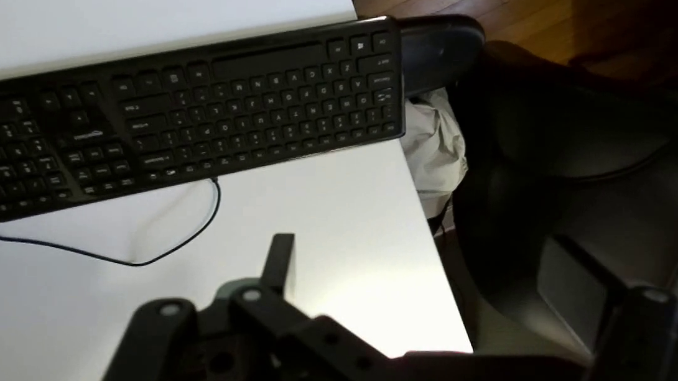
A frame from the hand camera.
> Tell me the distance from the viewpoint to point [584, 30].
The range from the camera to point [584, 30] is 57.3 inches.
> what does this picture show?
it's a view from above a white table with a black corded keyboard on it, a dark chair next to it, and a black gripper in the foreground.
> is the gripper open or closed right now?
it's open, with its fingers spread apart.
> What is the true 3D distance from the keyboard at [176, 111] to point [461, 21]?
Point [461, 21] lies at a distance from the keyboard at [176, 111] of about 14.4 inches.
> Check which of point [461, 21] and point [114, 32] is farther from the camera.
Of the pair point [461, 21] and point [114, 32], the one farther out is point [461, 21].
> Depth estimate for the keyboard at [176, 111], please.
The estimated depth of the keyboard at [176, 111] from the camera is 18.0 inches.
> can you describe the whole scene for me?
a black keyboard lies across the edge of a white table, with a thin dark cable running from it. to the right there's a dark chair and something pale and crumpled beside the table, with a bit of wooden floor showing at the top. black gripper fingers stick up into the bottom of the view.
